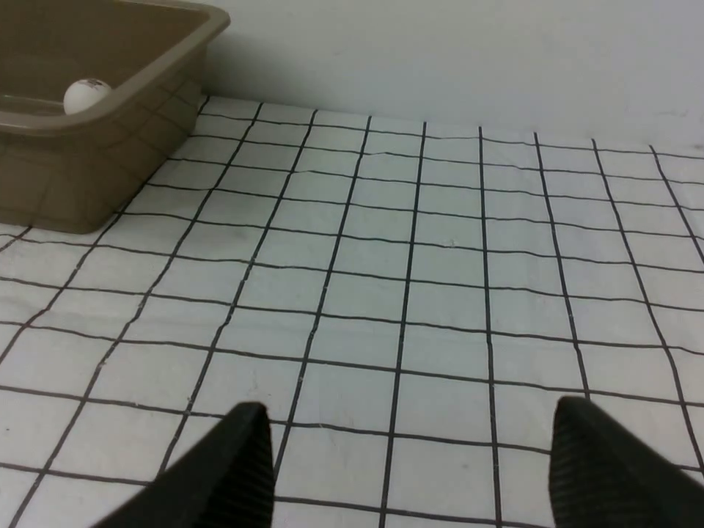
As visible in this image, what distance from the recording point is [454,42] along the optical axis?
54.5 centimetres

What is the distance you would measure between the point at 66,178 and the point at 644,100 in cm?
44.1

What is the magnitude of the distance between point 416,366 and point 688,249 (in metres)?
0.225

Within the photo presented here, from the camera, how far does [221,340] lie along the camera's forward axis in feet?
1.169

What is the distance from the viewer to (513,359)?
0.349 m

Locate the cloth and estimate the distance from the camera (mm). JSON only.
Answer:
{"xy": [496, 257], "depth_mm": 426}

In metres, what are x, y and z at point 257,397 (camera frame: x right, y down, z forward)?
(-0.046, 0.065, 0.324)

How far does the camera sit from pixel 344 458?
11.66 inches

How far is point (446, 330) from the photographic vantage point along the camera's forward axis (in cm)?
36.7

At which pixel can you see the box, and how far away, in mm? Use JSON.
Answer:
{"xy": [55, 168], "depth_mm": 384}

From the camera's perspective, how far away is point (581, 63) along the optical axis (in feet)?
1.757

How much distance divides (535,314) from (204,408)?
7.47 inches

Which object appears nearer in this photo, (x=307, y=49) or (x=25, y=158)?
(x=25, y=158)

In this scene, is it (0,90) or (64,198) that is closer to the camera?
(64,198)

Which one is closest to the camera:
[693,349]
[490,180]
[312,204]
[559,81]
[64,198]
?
[693,349]

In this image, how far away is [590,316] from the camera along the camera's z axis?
0.380 metres

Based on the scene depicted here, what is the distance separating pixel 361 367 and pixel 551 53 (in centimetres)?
33.5

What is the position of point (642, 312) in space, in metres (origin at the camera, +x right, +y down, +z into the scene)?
(0.171, 0.028, 0.385)

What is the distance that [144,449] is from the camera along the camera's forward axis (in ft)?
0.983
